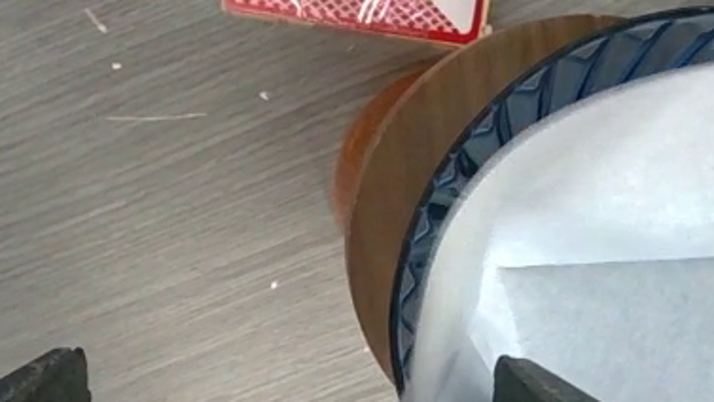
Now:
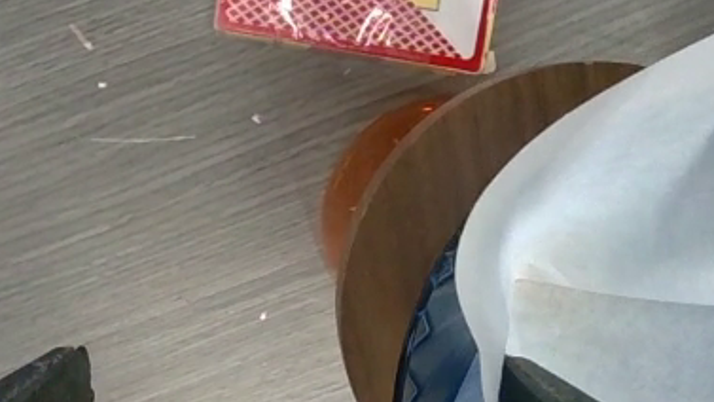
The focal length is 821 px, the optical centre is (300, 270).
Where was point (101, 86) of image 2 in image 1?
[115, 67]
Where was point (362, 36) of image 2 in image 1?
[363, 14]
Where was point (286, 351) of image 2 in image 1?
[297, 318]
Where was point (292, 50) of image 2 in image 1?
[297, 28]
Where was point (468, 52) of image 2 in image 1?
[466, 26]
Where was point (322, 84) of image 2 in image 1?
[327, 60]
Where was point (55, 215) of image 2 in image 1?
[75, 191]
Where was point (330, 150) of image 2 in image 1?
[335, 124]
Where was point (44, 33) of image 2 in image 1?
[60, 17]
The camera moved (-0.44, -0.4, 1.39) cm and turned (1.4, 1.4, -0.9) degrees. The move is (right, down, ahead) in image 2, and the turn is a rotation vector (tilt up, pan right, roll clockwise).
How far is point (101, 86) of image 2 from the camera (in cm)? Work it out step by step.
In image 1: (115, 67)
Lens distortion: small
Corrected for the turn = (115, 67) rotated by (-1.4, -1.4, 0.9) degrees = (98, 84)
Shift in x = 98 - 101 = -3 px, too small to triangulate
Depth ≈ 29.1 cm
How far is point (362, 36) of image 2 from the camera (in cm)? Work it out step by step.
In image 1: (363, 14)
Lens distortion: small
Corrected for the turn = (363, 14) rotated by (-1.4, -1.4, 0.9) degrees = (346, 37)
Shift in x = 346 - 362 = -16 px
Pixels from centre = 346 - 300 = 46 px
Depth = (focal length * move right - pixels from centre * move ahead) / shift = (821 * (-0.44) - 46 * 1.39) / (-16) = (-361.24 - 63.94) / (-16) = -425.18 / (-16) = 26.6 cm
